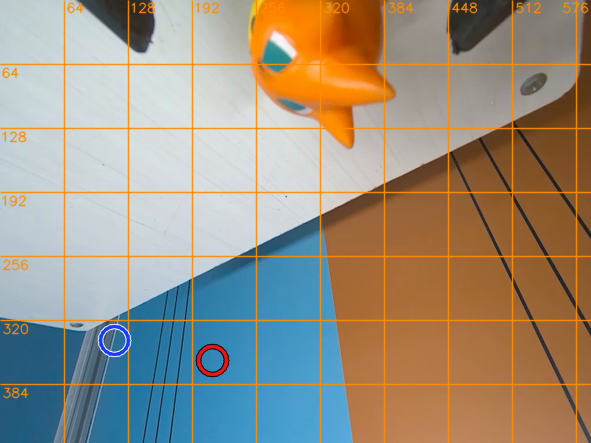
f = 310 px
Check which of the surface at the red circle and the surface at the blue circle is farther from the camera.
The surface at the blue circle

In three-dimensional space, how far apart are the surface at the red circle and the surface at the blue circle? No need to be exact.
36 centimetres

